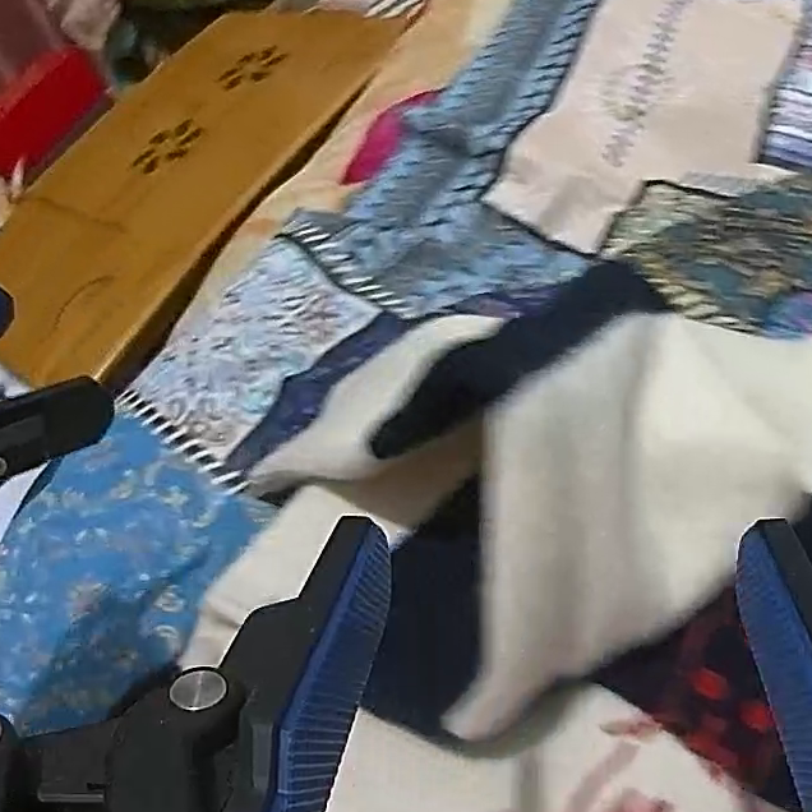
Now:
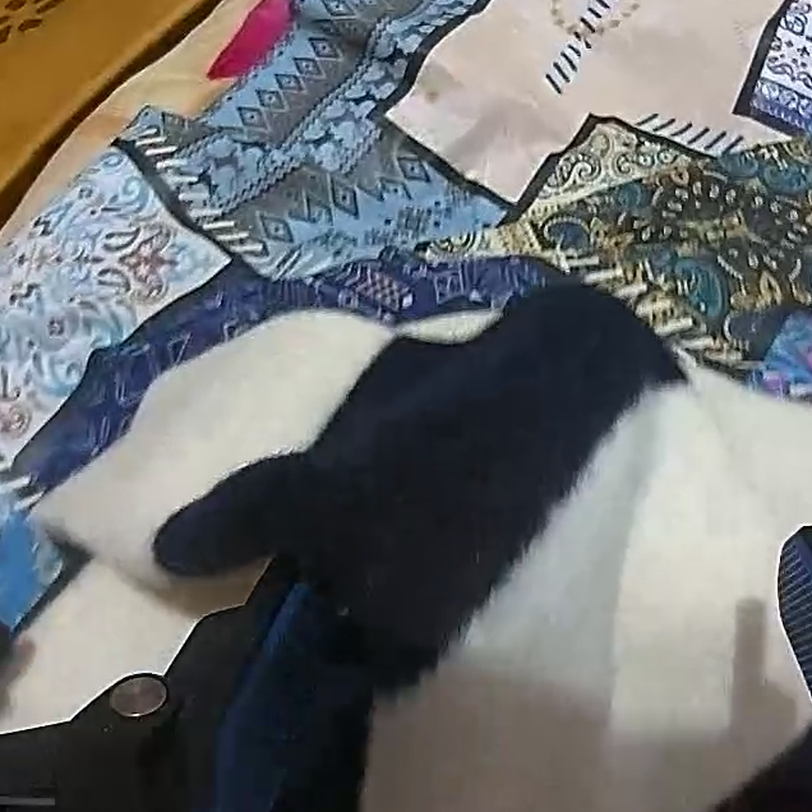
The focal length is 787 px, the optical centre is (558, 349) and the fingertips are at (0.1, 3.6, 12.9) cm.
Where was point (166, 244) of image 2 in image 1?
[330, 303]
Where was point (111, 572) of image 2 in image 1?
[321, 488]
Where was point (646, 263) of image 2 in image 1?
[683, 274]
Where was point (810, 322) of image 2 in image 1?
[802, 298]
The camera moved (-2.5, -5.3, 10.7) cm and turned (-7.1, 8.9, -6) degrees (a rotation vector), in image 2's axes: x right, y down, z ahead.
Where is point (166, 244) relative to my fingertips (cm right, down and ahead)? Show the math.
Same point in image 1: (330, 303)
Lens distortion: too large to triangulate
Depth by eye: about 30.9 cm
Right of the camera: about -17.0 cm
Down from the camera: about -4.6 cm
Offset = (right, down, depth) - fingertips = (-17.0, -4.6, 30.9) - (0.1, 3.6, 12.9) = (-17.1, -8.2, 18.0) cm
Would closing now pinch that exact spot? no
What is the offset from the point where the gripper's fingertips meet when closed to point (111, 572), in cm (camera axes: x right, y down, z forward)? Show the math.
Same point in image 1: (321, 488)
Lens distortion: too large to triangulate
Depth by eye: about 18.1 cm
Right of the camera: about -12.0 cm
Down from the camera: about 6.0 cm
Offset = (right, down, depth) - fingertips = (-12.0, 6.0, 18.1) - (0.1, 3.6, 12.9) = (-12.1, 2.4, 5.2) cm
Would closing now pinch that exact spot? no
